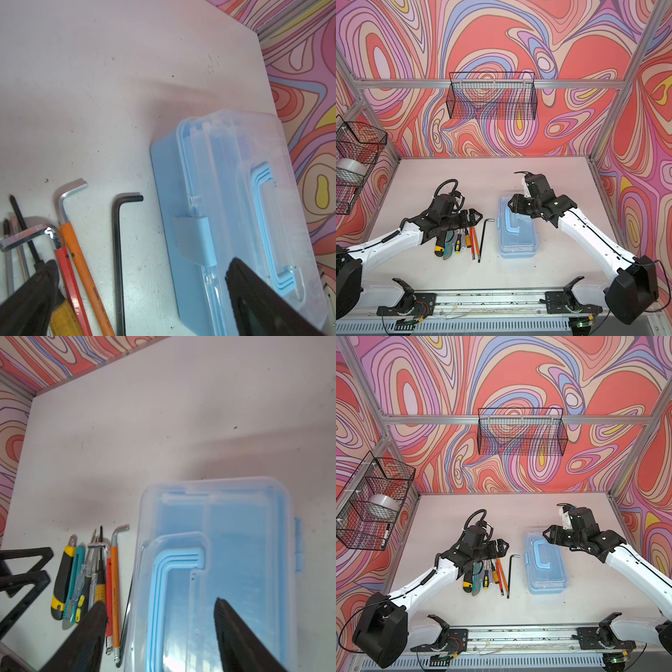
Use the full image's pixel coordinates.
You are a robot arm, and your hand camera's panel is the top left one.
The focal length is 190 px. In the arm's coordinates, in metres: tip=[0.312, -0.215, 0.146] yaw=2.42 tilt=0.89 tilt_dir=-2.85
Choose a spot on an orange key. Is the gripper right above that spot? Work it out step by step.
Orange key: at (86, 273)
Spot straight below the gripper: (72, 244)
Error right in the picture ≈ 0.017 m
Error up in the picture ≈ -0.028 m
Picture right, in the arm's axes = (cos(yaw), sin(yaw)) = (cos(2.42), sin(2.42)) = (-0.751, 0.661)
Picture up, in the arm's axes = (-sin(yaw), cos(yaw)) = (-0.661, -0.751)
Move = error right × picture right + error up × picture up = 0.017 × (-0.751, 0.661) + (-0.028) × (-0.661, -0.751) = (0.006, 0.032) m
Target = tip + move = (0.312, -0.215) + (0.006, 0.032) = (0.318, -0.183) m
Distance to move = √(0.006² + 0.032²) = 0.033 m
Lined up (within 0.02 m)? 0.033 ≥ 0.02, so no
